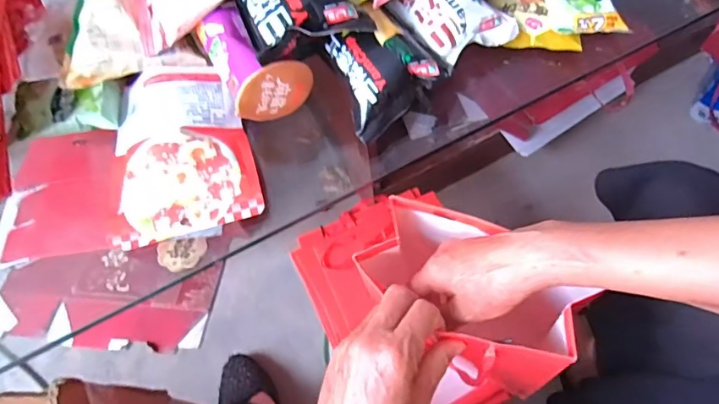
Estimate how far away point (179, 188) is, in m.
0.41
